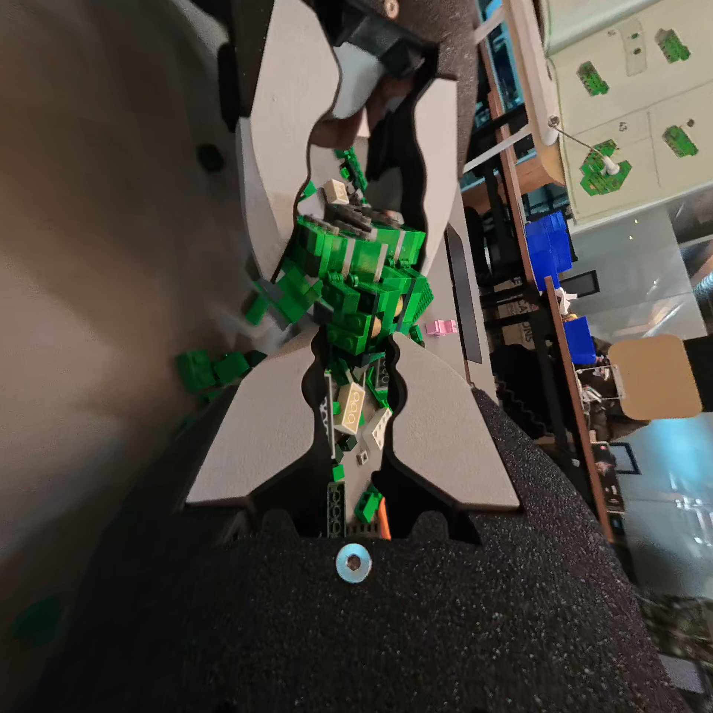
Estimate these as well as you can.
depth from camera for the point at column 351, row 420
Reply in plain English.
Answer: It's 19.6 cm away.
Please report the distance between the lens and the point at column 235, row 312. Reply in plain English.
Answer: That's 15.4 cm.
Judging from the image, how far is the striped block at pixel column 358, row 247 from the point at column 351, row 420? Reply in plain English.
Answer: Best guess: 11.5 cm.
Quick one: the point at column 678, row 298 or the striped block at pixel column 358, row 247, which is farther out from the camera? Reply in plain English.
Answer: That's the point at column 678, row 298.
